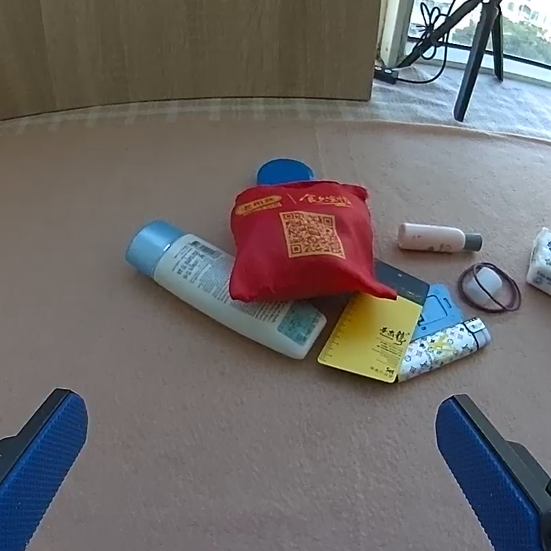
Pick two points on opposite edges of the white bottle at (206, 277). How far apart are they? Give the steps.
Physical size: about 14.5 cm
Endpoints: (135, 235), (314, 342)
Apparent size = sqrt((314 - 135)^2 + (342 - 235)^2) = 209 px
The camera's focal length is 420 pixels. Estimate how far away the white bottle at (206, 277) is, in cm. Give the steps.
Depth = focal length * physical size / apparent size = 420 * 14.5 / 209 = 29.1 cm
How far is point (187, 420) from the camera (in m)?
0.244
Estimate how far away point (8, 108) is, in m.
0.445
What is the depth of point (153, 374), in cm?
26.2
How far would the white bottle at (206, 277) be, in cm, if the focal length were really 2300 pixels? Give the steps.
Depth = focal length * physical size / apparent size = 2300 * 14.5 / 209 = 159.6 cm
